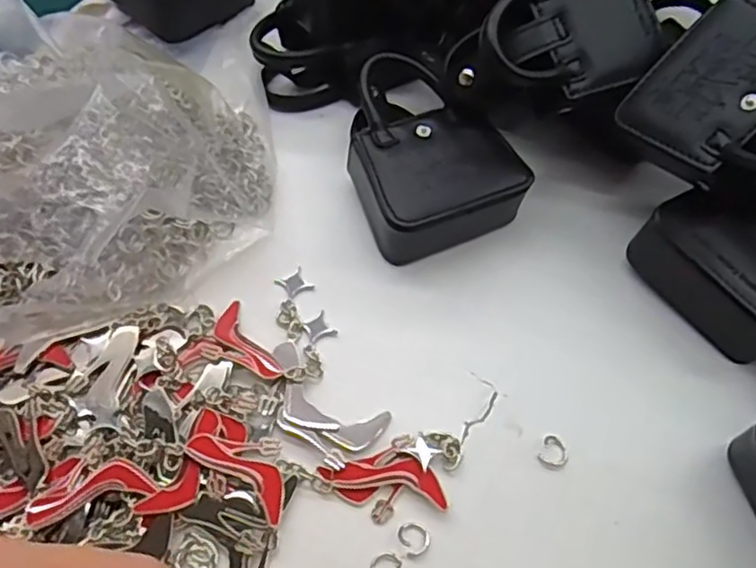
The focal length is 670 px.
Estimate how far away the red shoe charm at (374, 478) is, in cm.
27.3
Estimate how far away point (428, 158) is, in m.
0.32
